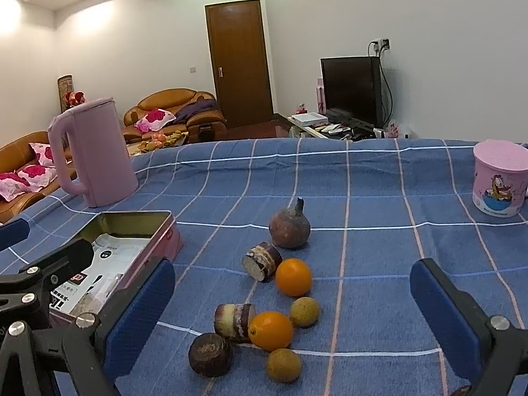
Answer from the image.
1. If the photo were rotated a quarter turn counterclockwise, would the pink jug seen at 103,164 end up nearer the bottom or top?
bottom
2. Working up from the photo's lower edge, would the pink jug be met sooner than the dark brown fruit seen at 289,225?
no
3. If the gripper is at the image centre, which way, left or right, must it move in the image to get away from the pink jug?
right
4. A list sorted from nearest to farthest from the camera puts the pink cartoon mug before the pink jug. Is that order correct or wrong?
correct
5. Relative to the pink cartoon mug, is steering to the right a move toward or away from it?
toward
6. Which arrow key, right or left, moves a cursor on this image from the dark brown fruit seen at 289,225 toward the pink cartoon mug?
right
